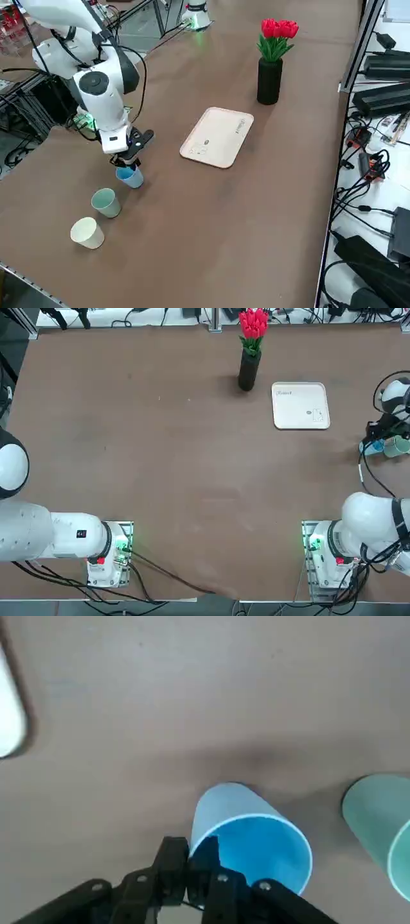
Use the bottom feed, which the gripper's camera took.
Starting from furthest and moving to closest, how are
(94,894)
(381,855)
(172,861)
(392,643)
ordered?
(392,643) → (381,855) → (172,861) → (94,894)

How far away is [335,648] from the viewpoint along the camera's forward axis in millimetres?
194

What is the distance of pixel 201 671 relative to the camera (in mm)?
202

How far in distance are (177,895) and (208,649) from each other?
0.177 metres

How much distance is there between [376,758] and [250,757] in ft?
0.364

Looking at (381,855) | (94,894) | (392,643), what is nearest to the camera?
(94,894)

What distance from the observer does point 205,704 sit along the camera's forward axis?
210 millimetres

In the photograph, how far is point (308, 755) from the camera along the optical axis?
218 millimetres

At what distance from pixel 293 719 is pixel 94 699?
17.0 centimetres

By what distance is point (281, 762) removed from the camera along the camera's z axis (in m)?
0.220

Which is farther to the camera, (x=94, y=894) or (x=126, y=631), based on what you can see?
(x=126, y=631)

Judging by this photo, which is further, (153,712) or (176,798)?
(176,798)

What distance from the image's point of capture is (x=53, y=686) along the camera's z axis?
0.688 ft

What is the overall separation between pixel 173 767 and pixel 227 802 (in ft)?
0.248

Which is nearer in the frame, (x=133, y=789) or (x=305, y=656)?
(x=305, y=656)

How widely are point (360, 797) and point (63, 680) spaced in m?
0.265

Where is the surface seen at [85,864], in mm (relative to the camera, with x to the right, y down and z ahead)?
(-126, 96, 256)

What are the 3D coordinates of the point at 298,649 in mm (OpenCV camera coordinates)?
(73, -98, 195)

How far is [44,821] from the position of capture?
0.801 feet

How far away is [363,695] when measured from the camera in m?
0.203

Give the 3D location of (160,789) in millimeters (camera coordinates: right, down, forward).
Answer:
(-43, 16, 231)

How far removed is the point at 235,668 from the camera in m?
0.201

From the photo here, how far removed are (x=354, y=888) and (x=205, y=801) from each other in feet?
0.612
